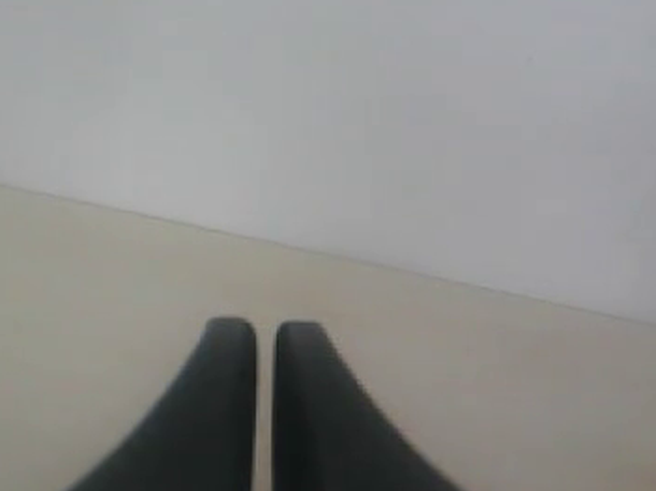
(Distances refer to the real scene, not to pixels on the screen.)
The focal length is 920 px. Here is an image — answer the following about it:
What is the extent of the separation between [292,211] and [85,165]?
17.4 cm

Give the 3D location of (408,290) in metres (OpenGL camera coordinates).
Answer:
(0.059, -0.033, -0.687)

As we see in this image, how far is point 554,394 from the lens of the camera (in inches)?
22.88

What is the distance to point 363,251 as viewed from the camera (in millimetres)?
718

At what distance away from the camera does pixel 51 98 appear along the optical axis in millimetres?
711

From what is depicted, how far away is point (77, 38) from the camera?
685 mm

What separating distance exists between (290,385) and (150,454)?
20 millimetres

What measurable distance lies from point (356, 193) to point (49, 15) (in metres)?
0.270

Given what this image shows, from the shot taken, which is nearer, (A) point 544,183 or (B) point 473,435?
(B) point 473,435

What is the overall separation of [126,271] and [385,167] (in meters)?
0.206

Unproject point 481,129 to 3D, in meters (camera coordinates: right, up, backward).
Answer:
(0.110, 0.083, -0.662)

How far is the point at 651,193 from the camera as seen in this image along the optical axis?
65.9 cm

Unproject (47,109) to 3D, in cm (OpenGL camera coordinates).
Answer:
(-22.3, 10.8, -71.5)

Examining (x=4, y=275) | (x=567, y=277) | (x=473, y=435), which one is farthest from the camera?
(x=567, y=277)

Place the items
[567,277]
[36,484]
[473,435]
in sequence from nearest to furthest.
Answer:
[36,484], [473,435], [567,277]

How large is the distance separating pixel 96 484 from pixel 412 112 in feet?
1.990

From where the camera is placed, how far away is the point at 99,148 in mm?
723

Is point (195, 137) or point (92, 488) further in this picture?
point (195, 137)

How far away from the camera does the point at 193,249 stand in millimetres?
696

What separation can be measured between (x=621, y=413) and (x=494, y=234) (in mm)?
170

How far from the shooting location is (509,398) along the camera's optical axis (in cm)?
57.1

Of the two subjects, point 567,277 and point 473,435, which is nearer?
point 473,435

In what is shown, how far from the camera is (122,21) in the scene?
2.205ft
